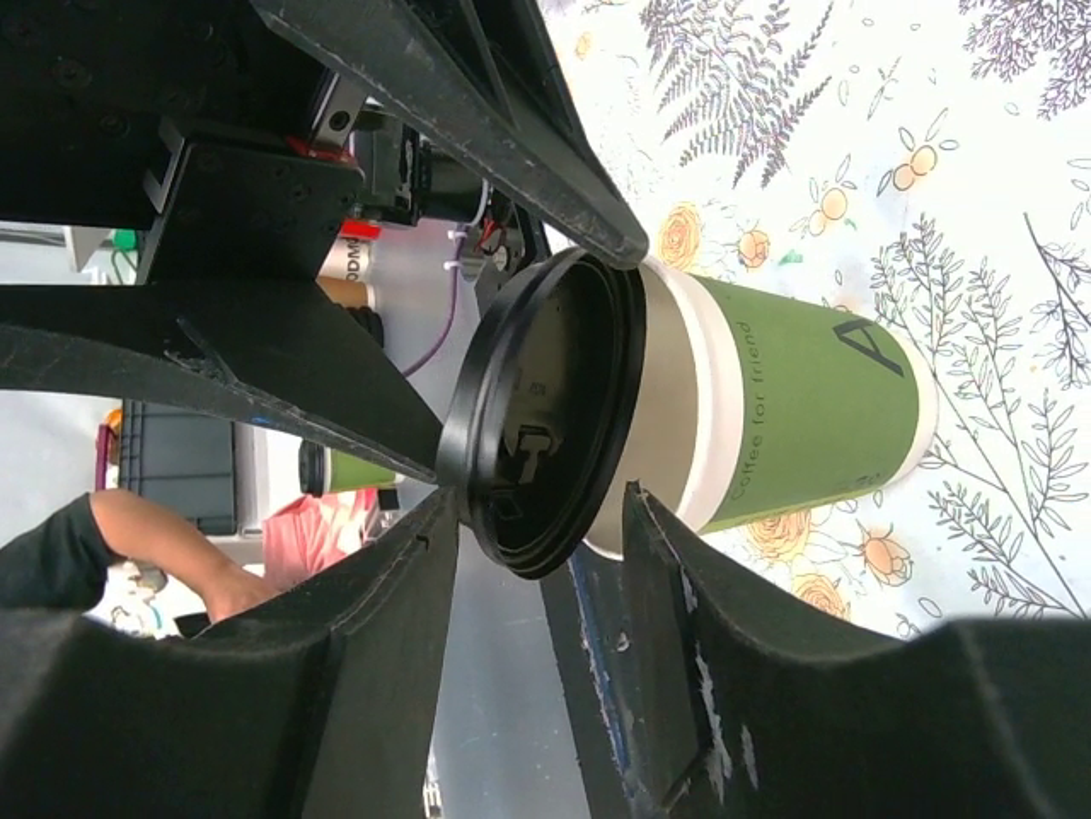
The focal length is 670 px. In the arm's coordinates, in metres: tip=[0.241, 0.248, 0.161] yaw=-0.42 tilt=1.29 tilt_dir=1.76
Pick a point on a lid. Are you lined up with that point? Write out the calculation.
Lid: pixel (536, 430)
Going straight down, the gripper lands at: (606, 500)
Offset right in the image ≈ -0.012 m
Offset up in the image ≈ 0.017 m
Image right, in the arm's axes = (cos(yaw), sin(yaw)) = (cos(-0.42), sin(-0.42)) = (0.913, -0.408)
Image up, in the arm's axes = (-sin(yaw), cos(yaw)) = (0.408, 0.913)
Move = offset right × image right + offset up × image up = -0.012 × (0.913, -0.408) + 0.017 × (0.408, 0.913) = (-0.004, 0.020) m
New position = tip + move = (0.241, 0.248) + (-0.004, 0.020) = (0.237, 0.268) m
Length of the move = √((-0.004)² + 0.020²) = 0.02040 m
Lined up (within 0.02 m)? 0.02040 ≥ 0.02, so no
